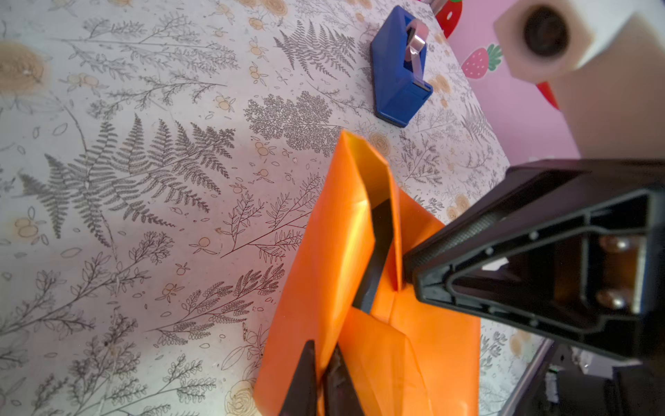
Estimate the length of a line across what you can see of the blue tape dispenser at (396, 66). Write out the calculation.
Real span ≈ 7.8 cm
Opposite edges: (372, 68), (424, 65)
Span in the image = sqrt((424 - 372)^2 + (68 - 65)^2) = 52 px
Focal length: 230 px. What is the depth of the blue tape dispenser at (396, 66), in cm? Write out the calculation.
Depth = focal length * real span / span in the image = 230 * 7.8 / 52 = 34.5 cm
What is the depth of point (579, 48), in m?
0.078
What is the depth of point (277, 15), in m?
0.317
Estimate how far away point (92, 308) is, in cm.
15.5
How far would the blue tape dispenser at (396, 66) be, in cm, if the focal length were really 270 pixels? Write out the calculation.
Depth = focal length * real span / span in the image = 270 * 7.8 / 52 = 40.5 cm
